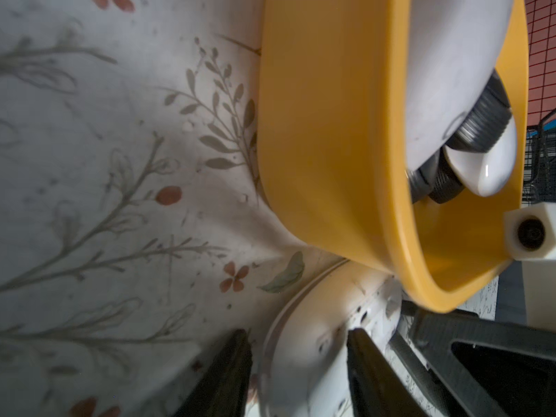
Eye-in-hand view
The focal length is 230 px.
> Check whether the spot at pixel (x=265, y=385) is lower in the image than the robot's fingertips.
yes
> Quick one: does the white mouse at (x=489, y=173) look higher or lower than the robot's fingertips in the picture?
higher
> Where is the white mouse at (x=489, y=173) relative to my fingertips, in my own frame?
12.9 cm right; 3.8 cm up; 8.6 cm forward
